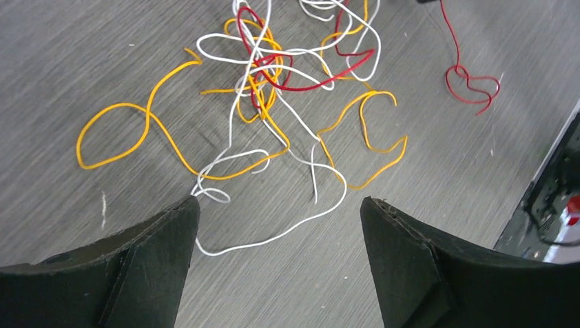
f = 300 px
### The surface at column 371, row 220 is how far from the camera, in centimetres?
13.3cm

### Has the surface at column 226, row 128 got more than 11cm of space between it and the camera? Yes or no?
yes

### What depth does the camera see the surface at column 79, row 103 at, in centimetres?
18.9cm

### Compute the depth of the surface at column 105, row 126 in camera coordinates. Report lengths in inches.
7.7in

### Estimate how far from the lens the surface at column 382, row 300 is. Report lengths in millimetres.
119mm

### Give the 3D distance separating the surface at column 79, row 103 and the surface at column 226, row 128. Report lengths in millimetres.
96mm

